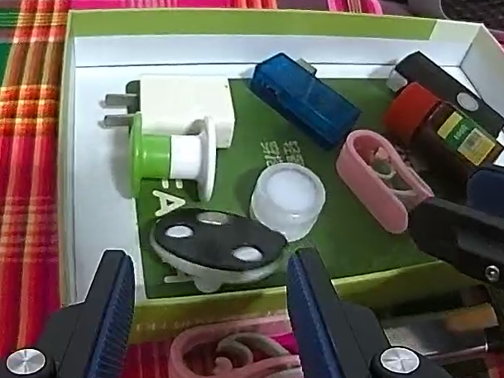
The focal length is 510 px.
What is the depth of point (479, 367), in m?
0.16
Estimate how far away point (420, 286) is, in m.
0.17
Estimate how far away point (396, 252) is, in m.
0.20
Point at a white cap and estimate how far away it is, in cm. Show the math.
Location: (288, 198)
Edges: (258, 179), (318, 217)
Apparent size = sqrt((318 - 258)**2 + (217 - 179)**2) = 71 px
Physical size ~ 2.7 cm
Depth = focal length * physical size / apparent size = 510 * 2.7 / 71 = 19.4 cm
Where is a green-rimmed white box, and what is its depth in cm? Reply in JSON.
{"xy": [113, 50], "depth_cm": 24.6}
